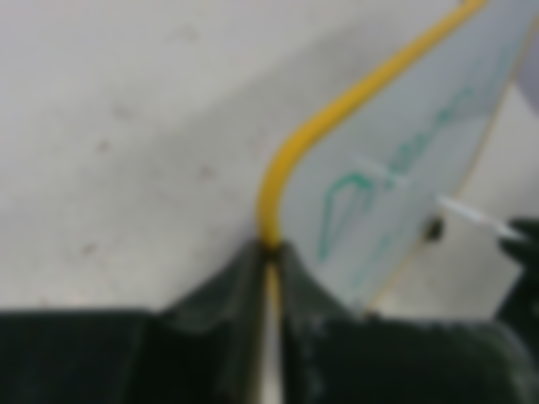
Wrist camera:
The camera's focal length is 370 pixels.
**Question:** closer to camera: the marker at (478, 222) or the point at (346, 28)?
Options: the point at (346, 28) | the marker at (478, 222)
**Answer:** the marker at (478, 222)

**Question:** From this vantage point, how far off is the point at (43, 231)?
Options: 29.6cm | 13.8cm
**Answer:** 29.6cm

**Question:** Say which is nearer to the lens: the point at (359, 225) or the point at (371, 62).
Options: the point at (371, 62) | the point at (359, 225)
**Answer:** the point at (359, 225)

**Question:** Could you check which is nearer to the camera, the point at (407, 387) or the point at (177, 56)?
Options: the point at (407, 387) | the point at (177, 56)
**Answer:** the point at (407, 387)

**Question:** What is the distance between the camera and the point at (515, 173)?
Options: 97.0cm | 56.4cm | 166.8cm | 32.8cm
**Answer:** 56.4cm

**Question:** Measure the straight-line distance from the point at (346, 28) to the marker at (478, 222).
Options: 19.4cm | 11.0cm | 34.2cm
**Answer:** 34.2cm

